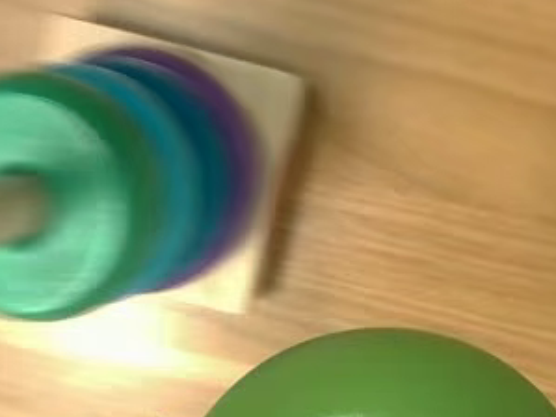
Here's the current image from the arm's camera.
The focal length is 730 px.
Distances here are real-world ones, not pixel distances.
Find the distance between the point at (164, 90) and the point at (196, 360). 11.9 centimeters
what is distance of the point at (164, 90) to the camera 19.9 centimeters
I want to know how far the point at (168, 267) is from the camera. 20.0 centimeters
Okay, how far behind the point at (462, 365) does the point at (233, 86) sit? 15.5 centimeters
Could you work out the distance between the point at (462, 365) and the point at (320, 237)? 17.7 centimeters
i need the depth for the point at (196, 360) 27.8 centimeters
camera to the point at (320, 237) distance pls 26.0 centimeters
